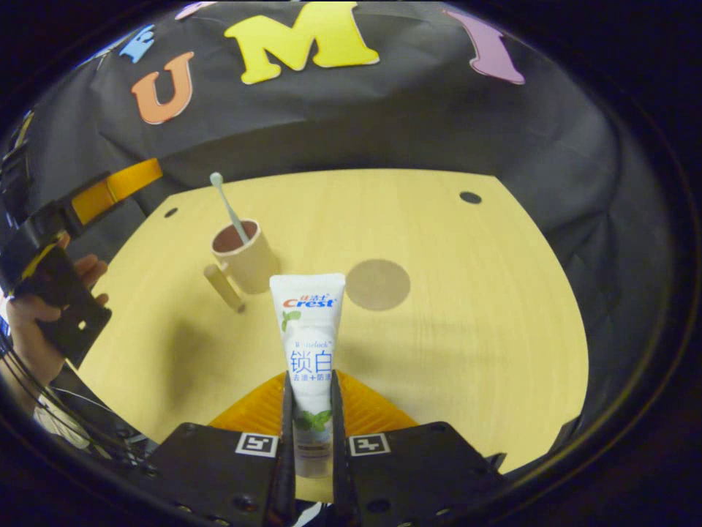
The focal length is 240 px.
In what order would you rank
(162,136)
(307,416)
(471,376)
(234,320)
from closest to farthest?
(307,416) < (471,376) < (234,320) < (162,136)

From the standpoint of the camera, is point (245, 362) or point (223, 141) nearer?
point (245, 362)

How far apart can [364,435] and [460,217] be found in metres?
0.46

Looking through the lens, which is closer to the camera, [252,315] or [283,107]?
[252,315]

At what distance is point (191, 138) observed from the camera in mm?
537

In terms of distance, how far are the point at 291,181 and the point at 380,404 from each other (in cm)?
64.1

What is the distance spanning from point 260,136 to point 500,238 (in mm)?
666

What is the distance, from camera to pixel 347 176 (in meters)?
0.60

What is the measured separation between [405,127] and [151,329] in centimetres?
77.4

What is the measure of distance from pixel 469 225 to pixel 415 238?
0.400 feet

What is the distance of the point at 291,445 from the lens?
0.07 metres

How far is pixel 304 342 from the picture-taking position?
0.413ft

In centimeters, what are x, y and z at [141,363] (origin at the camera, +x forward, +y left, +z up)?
(25.4, 34.9, -18.6)

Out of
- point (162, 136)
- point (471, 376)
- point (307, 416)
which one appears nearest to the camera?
point (307, 416)

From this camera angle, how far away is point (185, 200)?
68.2 cm

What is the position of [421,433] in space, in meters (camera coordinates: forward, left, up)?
(0.065, -0.030, -0.069)

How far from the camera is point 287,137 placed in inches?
23.14

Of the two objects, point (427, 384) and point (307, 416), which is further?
point (427, 384)

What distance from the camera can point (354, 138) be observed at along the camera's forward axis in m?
0.58

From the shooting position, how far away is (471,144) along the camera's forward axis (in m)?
0.52

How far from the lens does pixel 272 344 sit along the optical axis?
10.95 inches

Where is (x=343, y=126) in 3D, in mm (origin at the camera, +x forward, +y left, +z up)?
(557, 3, 419)

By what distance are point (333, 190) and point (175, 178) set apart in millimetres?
617
